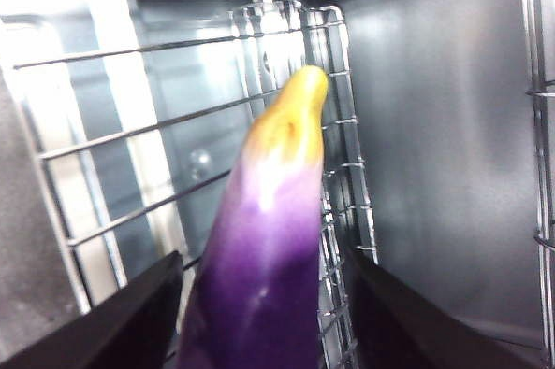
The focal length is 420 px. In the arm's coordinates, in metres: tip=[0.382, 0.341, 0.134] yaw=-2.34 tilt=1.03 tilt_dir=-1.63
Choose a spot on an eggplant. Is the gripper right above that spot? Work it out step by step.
Eggplant: pixel (250, 324)
Spot straight below the gripper: (266, 263)
Offset right in the image ≈ -0.012 m
Offset up in the image ≈ -0.015 m
Image right, in the arm's axes = (cos(yaw), sin(yaw)) = (cos(-2.34), sin(-2.34)) = (-0.696, -0.718)
Image up, in the arm's axes = (-sin(yaw), cos(yaw)) = (0.718, -0.696)
Move = offset right × image right + offset up × image up = -0.012 × (-0.696, -0.718) + (-0.015) × (0.718, -0.696) = (-0.002, 0.019) m
Goal = tip + move = (0.382, 0.341) + (-0.002, 0.019) = (0.380, 0.360) m
Length of the move = √((-0.002)² + 0.019²) = 0.019 m
Lined up (within 0.02 m)? 0.019 < 0.02, so yes
